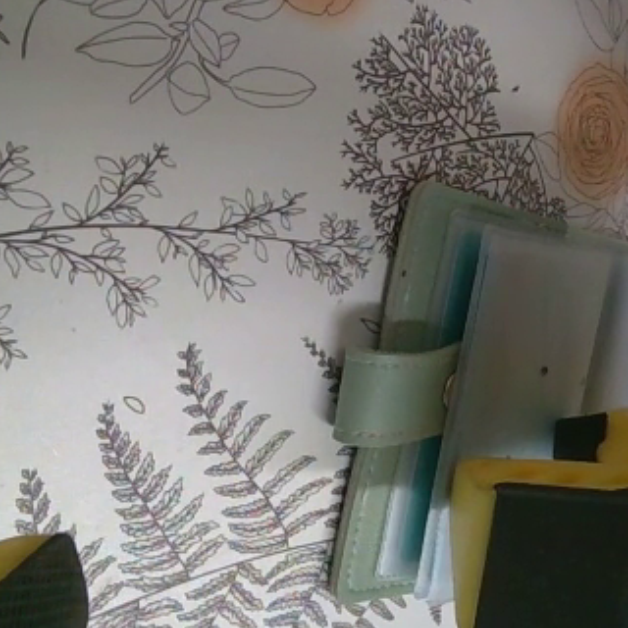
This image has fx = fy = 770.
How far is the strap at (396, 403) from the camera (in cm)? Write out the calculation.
Real span ≈ 2.2 cm
Opposite edges: (396, 352), (396, 444)
Apparent span = 444 − 352 = 92 px
Depth = focal length × real span ÷ apparent span = 770 × 2.2 ÷ 92 = 18.4 cm
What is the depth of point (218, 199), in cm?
15.6
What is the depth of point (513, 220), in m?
0.203
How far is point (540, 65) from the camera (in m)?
0.206
